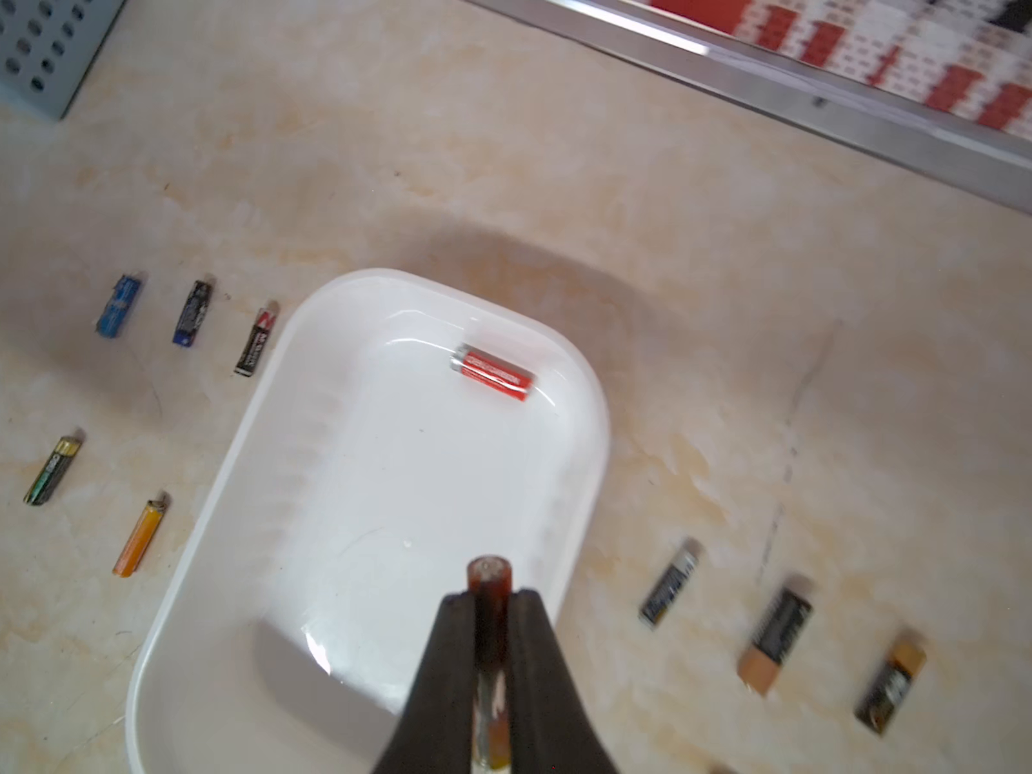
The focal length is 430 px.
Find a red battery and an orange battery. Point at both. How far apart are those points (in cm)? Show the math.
Red battery: at (476, 364), depth ≈ 25.6 cm
Orange battery: at (136, 546), depth ≈ 26.6 cm
Offset across the image ≈ 23.5 cm
Depth offset = 26.6 − 25.6 = 1.0 cm
Distance = √(offset across the image² + depth offset²) = √(23.5² + 1.0²) = 23.5 cm
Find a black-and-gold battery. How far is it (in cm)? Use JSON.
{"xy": [63, 455], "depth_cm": 28.9}
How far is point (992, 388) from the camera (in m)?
0.236
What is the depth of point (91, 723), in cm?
25.9
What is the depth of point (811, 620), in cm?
22.6
